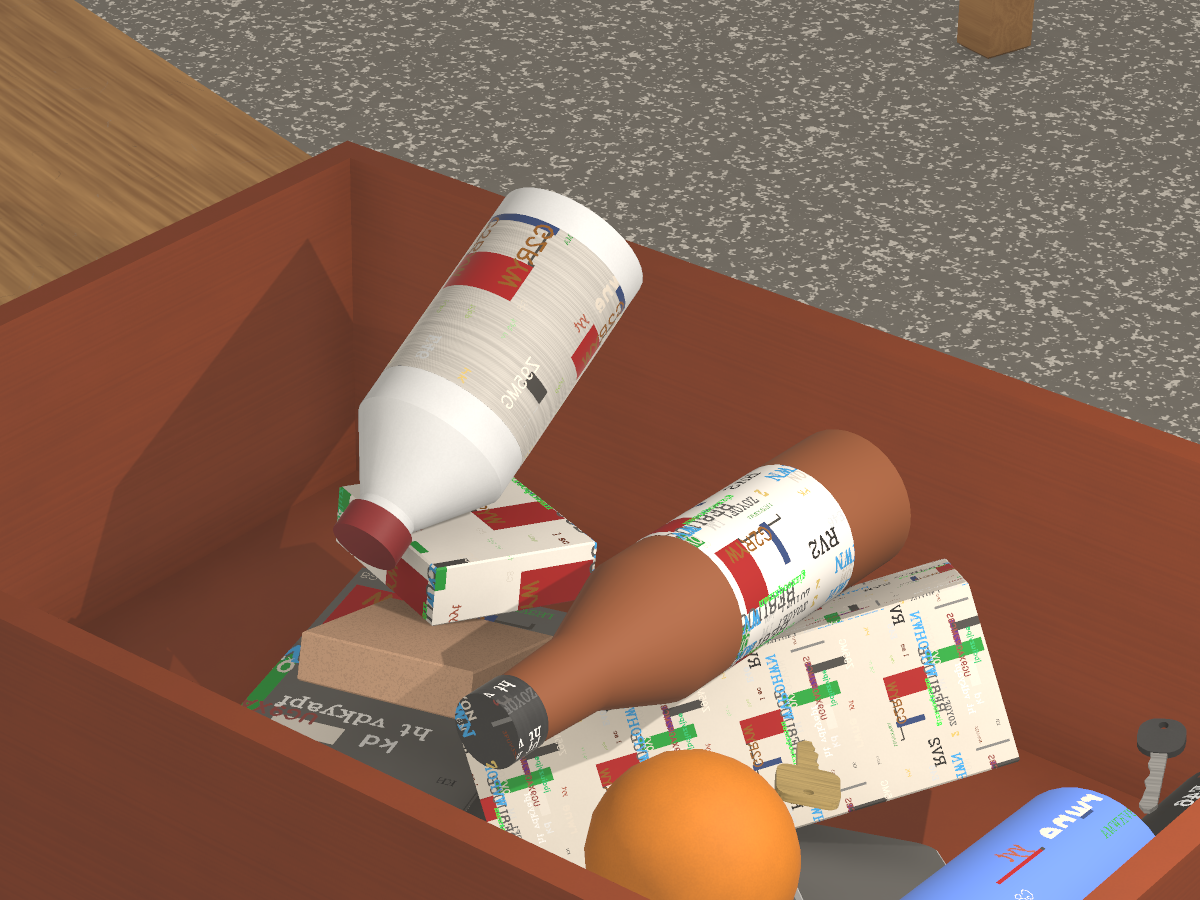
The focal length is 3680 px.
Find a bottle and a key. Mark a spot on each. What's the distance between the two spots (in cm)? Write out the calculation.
Bottle: pixel (700, 594), depth ≈ 137.7 cm
Key: pixel (1159, 750), depth ≈ 146.5 cm
Gap across the image ≈ 19.7 cm
Depth gap = 146.5 - 137.7 = 8.8 cm
Distance = √(gap across the image² + depth gap²) = √(19.7² + 8.8²) = 21.6 cm
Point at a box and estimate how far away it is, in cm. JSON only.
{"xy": [411, 656], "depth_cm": 145.6}
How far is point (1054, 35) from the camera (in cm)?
394.2
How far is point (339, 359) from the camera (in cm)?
175.4
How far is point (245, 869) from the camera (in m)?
1.317
